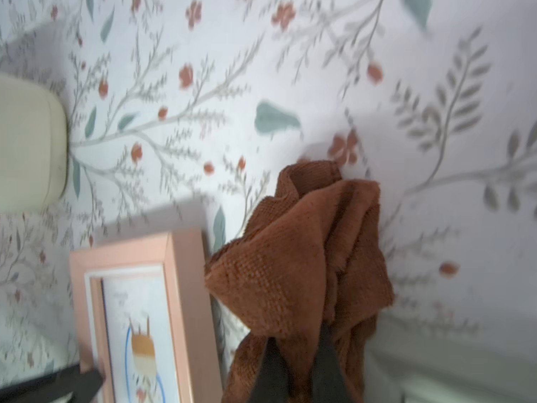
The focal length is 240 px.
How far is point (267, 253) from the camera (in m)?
0.075
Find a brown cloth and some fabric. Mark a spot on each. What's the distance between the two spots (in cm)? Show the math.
Brown cloth: at (303, 272), depth ≈ 7.7 cm
Fabric: at (206, 84), depth ≈ 16.4 cm
Offset across the image ≈ 11.5 cm
Depth offset = 16.4 - 7.7 = 8.7 cm
Distance = √(offset across the image² + depth offset²) = √(11.5² + 8.7²) = 14.4 cm
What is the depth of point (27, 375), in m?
0.297
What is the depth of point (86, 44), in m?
0.229
